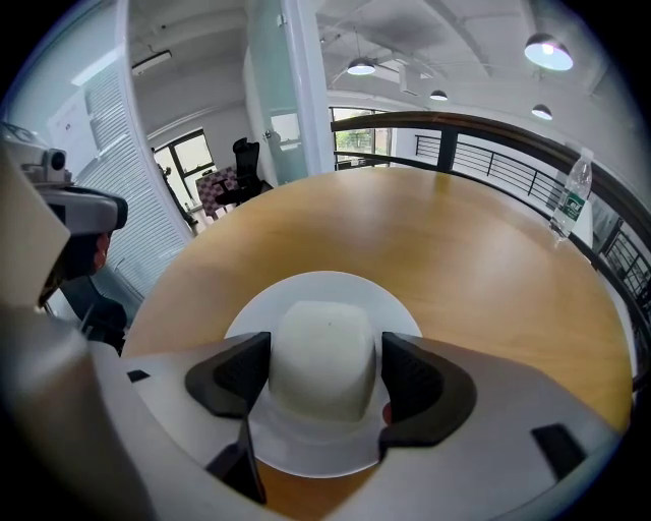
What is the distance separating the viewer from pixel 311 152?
2.916ft

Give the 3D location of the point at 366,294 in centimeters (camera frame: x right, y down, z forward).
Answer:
(3.7, 3.4, 12.7)

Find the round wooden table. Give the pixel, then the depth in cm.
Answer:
[459, 254], 15.4 cm

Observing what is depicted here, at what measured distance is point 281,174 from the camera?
1.520 metres

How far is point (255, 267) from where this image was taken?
0.185 meters

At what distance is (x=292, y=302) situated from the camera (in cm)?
12.6

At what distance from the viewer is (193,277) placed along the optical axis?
0.187m

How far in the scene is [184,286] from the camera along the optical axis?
174 millimetres

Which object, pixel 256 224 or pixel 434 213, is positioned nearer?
pixel 434 213

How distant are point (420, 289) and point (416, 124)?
0.771m

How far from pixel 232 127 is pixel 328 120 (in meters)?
3.168

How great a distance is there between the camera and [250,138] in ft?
8.982

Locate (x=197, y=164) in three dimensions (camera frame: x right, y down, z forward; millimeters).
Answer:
(-2883, -2086, 2593)

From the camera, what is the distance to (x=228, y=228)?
11.49 inches

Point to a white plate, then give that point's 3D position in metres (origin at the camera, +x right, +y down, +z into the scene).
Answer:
(304,289), at (-0.018, 0.031, 0.136)

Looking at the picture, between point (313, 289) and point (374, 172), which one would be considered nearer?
point (313, 289)

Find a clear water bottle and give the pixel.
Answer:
[570, 198]

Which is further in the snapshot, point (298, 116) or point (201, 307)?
point (298, 116)

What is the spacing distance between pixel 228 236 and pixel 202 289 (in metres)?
0.129

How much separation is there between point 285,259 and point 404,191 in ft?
1.002
